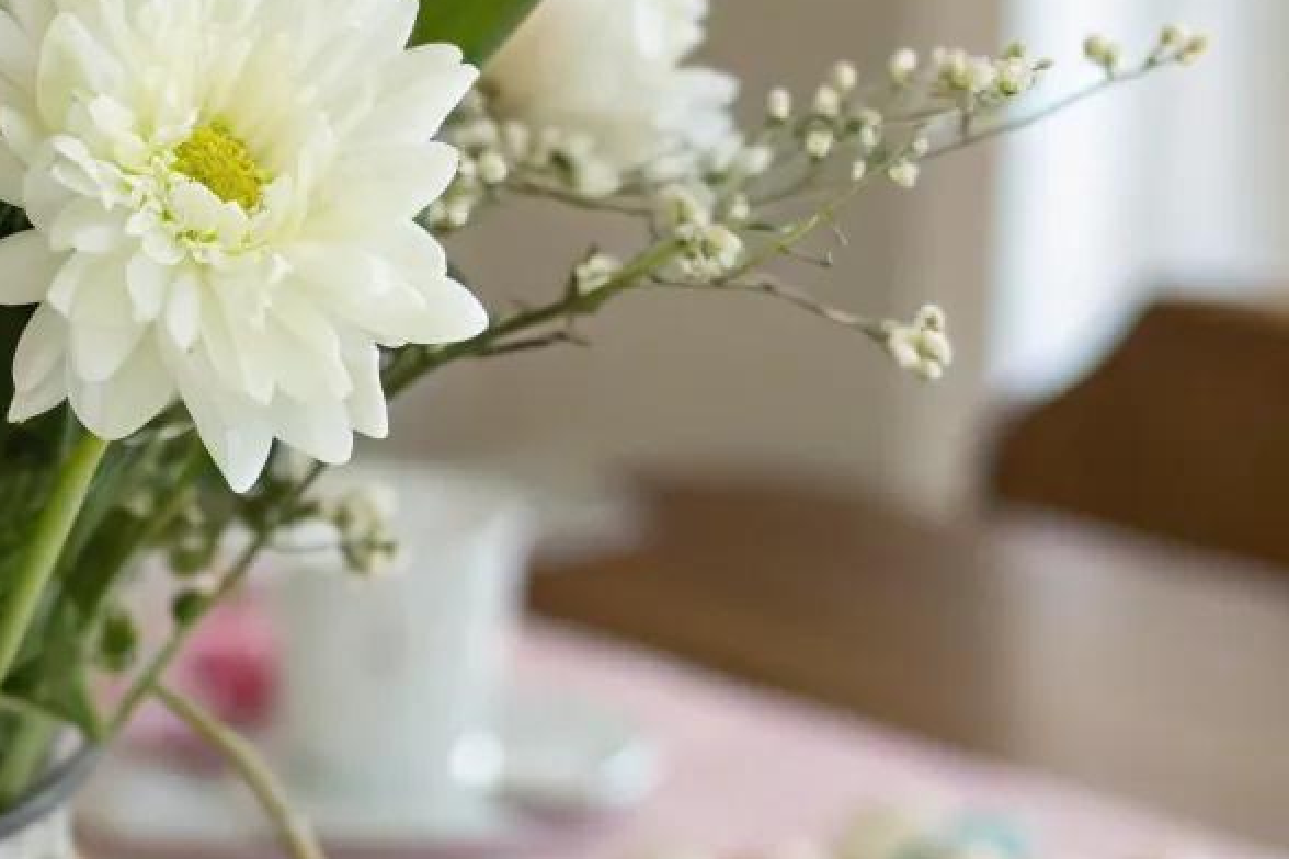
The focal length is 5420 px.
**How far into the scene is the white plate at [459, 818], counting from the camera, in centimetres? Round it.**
The camera is 134 cm from the white plate at [459, 818].

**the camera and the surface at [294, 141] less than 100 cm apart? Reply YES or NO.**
YES

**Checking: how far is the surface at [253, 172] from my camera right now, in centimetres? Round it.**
Around 77 cm.

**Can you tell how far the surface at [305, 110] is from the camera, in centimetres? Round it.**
I'd estimate 77 cm.

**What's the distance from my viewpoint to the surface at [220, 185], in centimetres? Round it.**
It's 77 cm away.

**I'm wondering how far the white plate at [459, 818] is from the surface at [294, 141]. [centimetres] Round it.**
Roughly 58 cm in a straight line.

